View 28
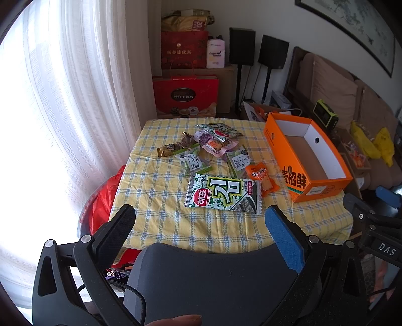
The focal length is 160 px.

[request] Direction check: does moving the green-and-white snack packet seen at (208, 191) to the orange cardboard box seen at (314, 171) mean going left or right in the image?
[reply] right
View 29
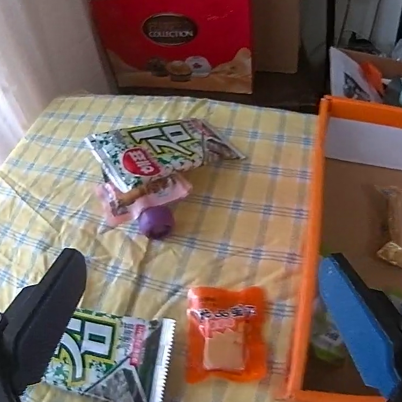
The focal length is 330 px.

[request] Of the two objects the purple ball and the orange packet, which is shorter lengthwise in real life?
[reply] purple ball
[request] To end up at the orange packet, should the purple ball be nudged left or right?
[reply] right
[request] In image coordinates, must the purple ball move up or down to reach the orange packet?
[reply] down
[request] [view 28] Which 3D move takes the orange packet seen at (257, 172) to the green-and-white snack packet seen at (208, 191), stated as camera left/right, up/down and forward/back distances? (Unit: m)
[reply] 0.109 left, 0.034 down and 0.027 back
